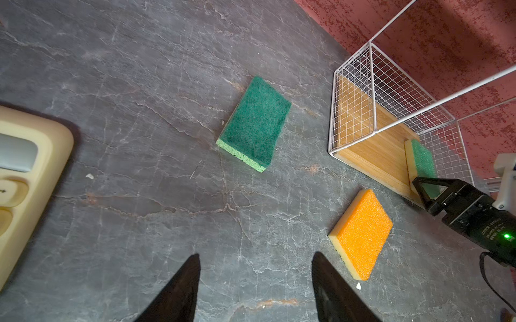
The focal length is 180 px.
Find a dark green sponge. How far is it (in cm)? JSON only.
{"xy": [250, 134], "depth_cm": 22.9}
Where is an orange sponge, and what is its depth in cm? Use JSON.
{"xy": [359, 235], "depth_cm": 26.2}
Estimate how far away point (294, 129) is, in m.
0.30
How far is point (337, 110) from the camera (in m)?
0.34
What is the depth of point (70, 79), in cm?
17.9
